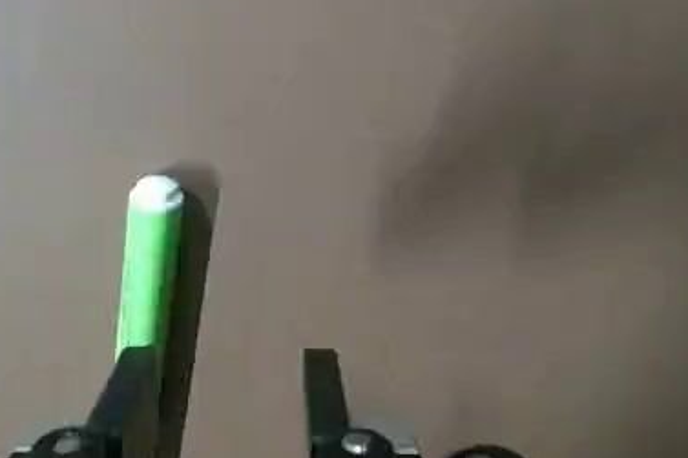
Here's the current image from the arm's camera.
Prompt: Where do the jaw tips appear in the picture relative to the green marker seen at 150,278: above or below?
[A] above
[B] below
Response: [B] below

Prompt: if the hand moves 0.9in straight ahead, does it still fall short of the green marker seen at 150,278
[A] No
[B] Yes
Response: [B] Yes

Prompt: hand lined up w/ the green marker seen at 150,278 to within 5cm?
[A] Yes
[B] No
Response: [A] Yes

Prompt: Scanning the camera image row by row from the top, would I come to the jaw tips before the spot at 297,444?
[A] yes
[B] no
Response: [A] yes

